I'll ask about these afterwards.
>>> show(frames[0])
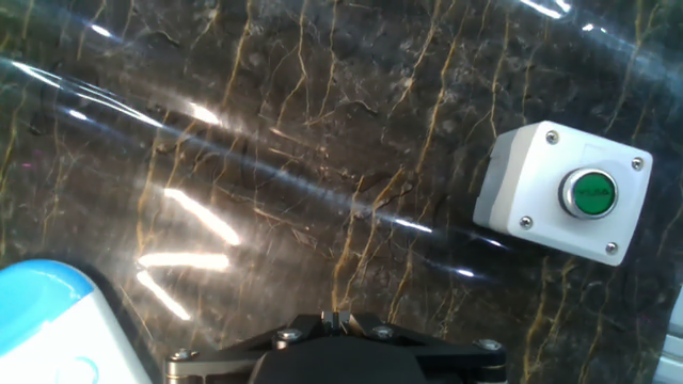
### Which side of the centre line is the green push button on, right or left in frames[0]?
Right.

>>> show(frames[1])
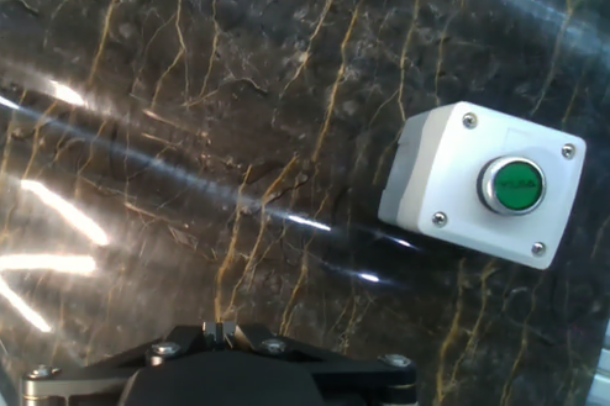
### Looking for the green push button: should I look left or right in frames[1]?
Right.

